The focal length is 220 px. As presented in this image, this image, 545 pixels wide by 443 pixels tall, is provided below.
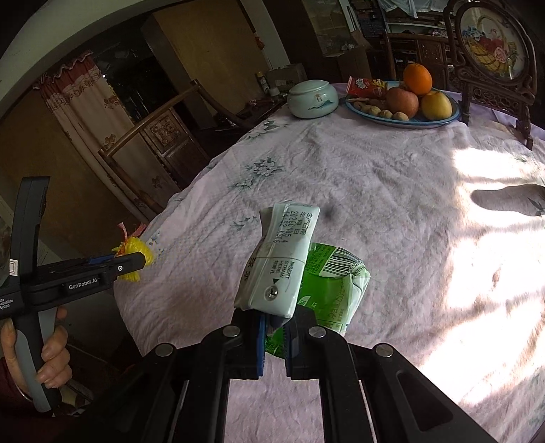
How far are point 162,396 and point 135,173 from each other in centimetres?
181.5

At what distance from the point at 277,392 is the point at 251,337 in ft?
0.515

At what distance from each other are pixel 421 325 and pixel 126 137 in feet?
3.235

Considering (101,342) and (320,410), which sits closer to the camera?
(320,410)

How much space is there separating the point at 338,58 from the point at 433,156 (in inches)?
84.37

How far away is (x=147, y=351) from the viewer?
234 millimetres

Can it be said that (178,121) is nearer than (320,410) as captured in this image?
No

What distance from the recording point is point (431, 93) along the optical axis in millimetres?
325

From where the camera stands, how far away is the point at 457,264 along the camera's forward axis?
177 mm

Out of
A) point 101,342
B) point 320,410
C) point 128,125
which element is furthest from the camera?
point 128,125

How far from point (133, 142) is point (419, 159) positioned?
177.7 centimetres

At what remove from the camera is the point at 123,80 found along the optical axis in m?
2.336

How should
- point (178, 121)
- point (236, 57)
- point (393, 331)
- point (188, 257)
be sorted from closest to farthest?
point (393, 331), point (188, 257), point (178, 121), point (236, 57)

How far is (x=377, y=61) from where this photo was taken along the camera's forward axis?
265.3cm

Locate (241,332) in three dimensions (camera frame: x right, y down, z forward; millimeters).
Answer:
(-12, 41, 73)

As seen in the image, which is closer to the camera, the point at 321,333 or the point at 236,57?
the point at 321,333

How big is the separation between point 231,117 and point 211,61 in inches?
52.77

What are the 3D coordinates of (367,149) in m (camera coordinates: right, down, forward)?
(0.173, -0.133, 0.358)

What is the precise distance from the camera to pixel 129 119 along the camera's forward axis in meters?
1.266

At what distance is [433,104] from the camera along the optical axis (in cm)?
32.4

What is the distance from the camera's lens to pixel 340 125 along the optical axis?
449mm

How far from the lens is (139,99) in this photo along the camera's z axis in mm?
2727

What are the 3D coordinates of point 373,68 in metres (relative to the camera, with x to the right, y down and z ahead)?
(1.541, -2.417, 2.509)
